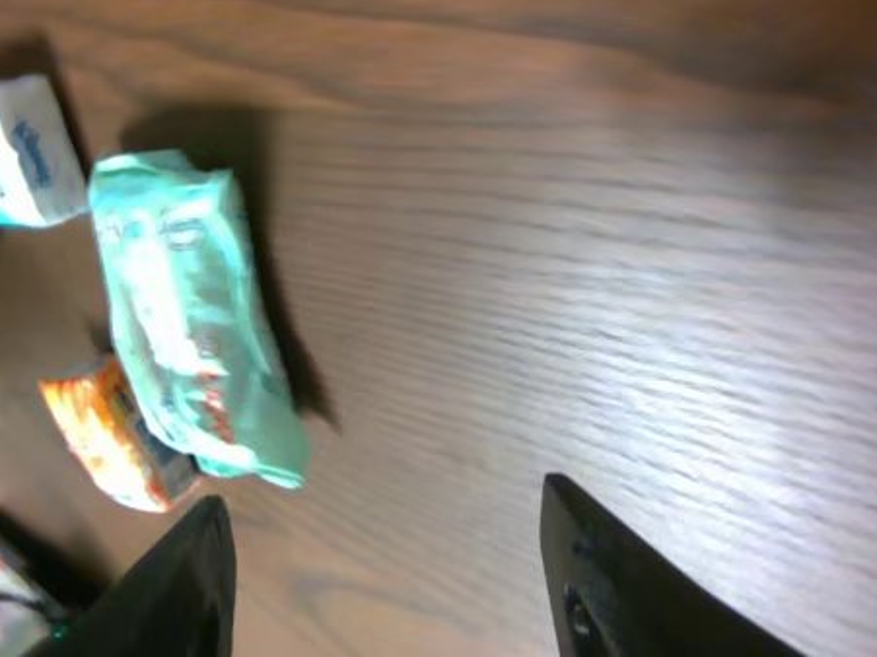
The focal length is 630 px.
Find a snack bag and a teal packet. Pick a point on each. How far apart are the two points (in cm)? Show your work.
Snack bag: pixel (142, 473), depth ≈ 27.9 cm
Teal packet: pixel (193, 339), depth ≈ 19.9 cm
Gap in the image plane ≈ 7.8 cm
Depth gap = 27.9 - 19.9 = 8.0 cm
Straight-line distance = √(gap in the image plane² + depth gap²) = √(7.8² + 8.0²) = 11.2 cm
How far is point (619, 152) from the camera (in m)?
0.126
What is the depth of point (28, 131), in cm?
22.8
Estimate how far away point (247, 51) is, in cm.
17.4
